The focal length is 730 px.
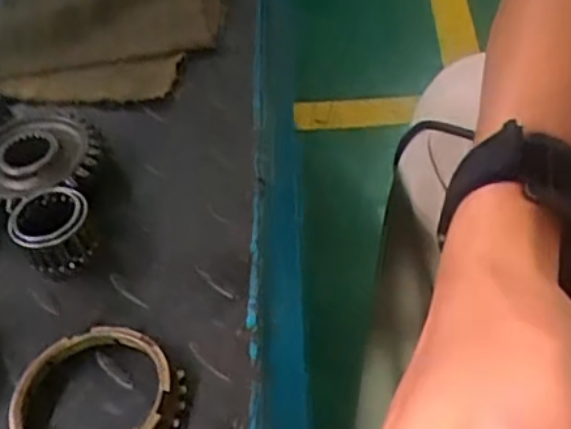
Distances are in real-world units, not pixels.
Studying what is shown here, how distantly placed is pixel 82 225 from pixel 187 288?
5.7cm

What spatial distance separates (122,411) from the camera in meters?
0.28

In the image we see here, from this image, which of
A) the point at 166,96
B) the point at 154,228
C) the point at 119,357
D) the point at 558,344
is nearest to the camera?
the point at 558,344

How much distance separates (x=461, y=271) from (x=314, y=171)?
1.08 m

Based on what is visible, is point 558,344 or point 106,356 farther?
point 106,356

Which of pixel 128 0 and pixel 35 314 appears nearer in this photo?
pixel 35 314

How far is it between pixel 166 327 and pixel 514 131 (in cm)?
16.0

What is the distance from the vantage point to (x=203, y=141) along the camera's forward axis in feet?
1.26

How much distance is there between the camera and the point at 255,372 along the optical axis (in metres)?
0.29

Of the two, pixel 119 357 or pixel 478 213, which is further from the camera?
pixel 119 357

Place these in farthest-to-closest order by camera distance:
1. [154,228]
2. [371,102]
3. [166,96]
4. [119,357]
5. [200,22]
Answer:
[371,102] > [200,22] > [166,96] > [154,228] > [119,357]

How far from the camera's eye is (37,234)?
0.32 metres

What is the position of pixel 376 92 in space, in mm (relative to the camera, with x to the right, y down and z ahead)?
(177, -236, 1403)

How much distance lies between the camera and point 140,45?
467 mm

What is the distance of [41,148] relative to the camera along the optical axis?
1.197 ft

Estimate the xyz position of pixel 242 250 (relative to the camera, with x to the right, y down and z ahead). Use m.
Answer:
(-0.019, 0.016, 0.329)

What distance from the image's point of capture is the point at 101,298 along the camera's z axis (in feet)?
1.05

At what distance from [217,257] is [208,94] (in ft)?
0.39

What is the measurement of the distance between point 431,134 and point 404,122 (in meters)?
0.95

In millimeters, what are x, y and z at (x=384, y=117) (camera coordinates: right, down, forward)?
(182, -178, 1328)

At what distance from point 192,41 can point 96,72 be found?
2.46 inches

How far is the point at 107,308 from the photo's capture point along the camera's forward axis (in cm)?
31.8

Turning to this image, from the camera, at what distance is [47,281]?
32.7cm
